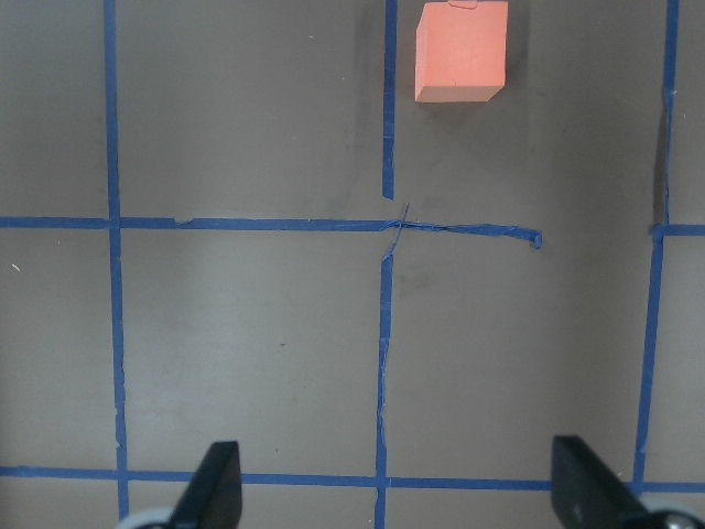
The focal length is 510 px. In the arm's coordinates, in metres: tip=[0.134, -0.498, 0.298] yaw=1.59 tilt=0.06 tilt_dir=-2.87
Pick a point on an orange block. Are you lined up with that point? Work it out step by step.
Orange block: at (461, 35)
Where the gripper would land: (377, 316)
Gap right in the picture ≈ 0.064 m
Gap up in the picture ≈ 0.216 m
Picture right, in the arm's axes = (cos(yaw), sin(yaw)) = (cos(1.59), sin(1.59)) = (-0.019, 1.000)
Picture up, in the arm's axes = (-sin(yaw), cos(yaw)) = (-1.000, -0.019)
Move = gap right × picture right + gap up × picture up = 0.064 × (-0.019, 1.000) + 0.216 × (-1.000, -0.019) = (-0.217, 0.060) m
New position = tip + move = (0.134, -0.498) + (-0.217, 0.060) = (-0.083, -0.438) m
Distance to move = √((-0.217)² + 0.060²) = 0.225 m
Lined up (within 0.02 m)? 0.225 ≥ 0.02, so no
